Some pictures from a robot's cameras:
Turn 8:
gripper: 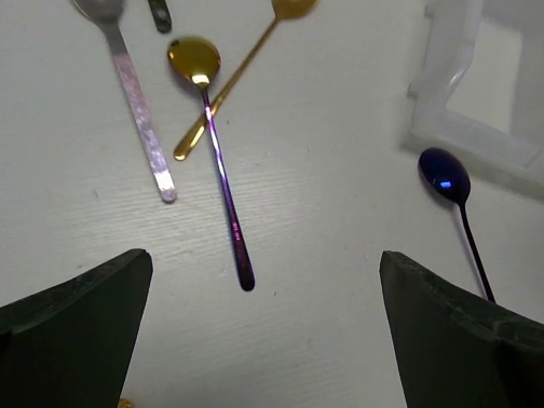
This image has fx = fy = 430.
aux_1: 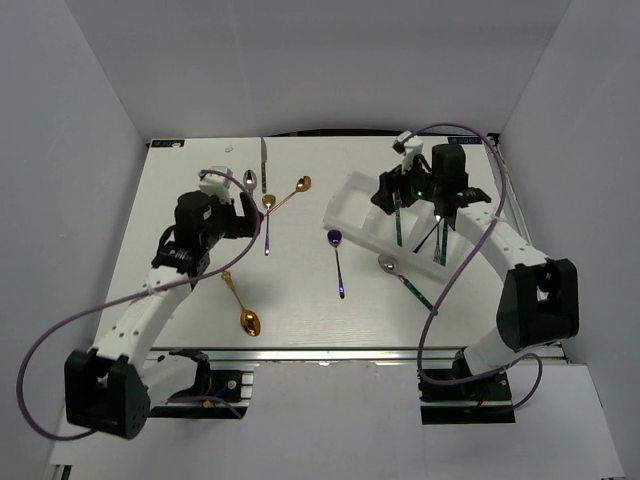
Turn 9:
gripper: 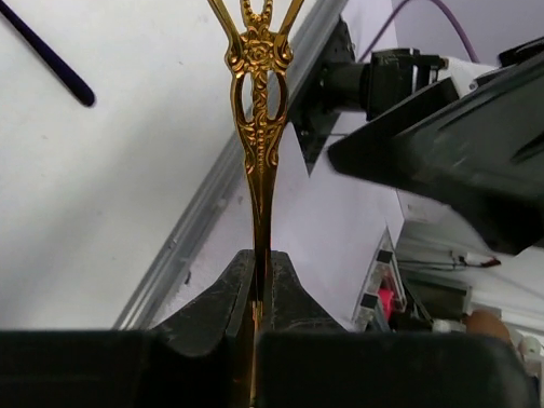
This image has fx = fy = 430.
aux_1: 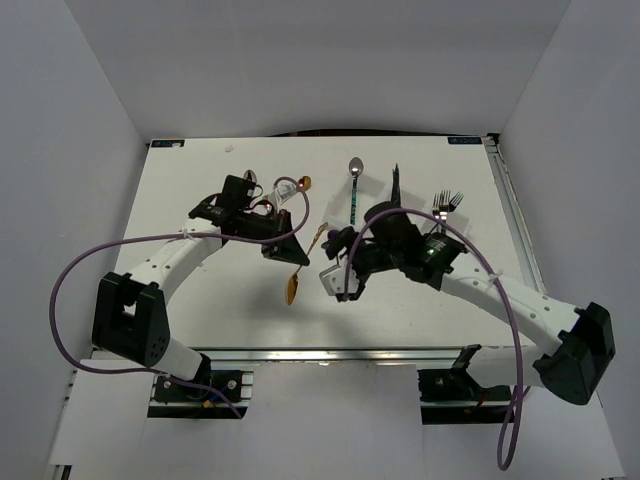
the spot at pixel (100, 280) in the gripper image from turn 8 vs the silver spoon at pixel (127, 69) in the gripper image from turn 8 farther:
silver spoon at pixel (127, 69) in the gripper image from turn 8
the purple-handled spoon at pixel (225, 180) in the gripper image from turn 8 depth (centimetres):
32.2
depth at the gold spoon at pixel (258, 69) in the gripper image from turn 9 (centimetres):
11.5
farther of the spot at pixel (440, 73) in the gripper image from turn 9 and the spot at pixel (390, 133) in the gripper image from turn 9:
spot at pixel (440, 73) in the gripper image from turn 9
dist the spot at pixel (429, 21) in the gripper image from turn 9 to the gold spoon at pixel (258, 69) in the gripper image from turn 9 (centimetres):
73.1
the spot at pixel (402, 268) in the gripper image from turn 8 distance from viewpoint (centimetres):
12.4
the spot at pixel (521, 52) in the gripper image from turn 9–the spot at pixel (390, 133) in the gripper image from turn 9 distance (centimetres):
6.0
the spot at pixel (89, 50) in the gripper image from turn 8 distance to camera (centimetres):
32.4
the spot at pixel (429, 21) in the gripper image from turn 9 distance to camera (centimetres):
73.1
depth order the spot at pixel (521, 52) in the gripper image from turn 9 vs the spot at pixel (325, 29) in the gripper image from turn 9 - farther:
spot at pixel (325, 29) in the gripper image from turn 9
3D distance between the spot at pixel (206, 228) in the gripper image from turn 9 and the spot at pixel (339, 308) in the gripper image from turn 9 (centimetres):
42.9
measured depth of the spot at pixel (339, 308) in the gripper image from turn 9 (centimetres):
75.6
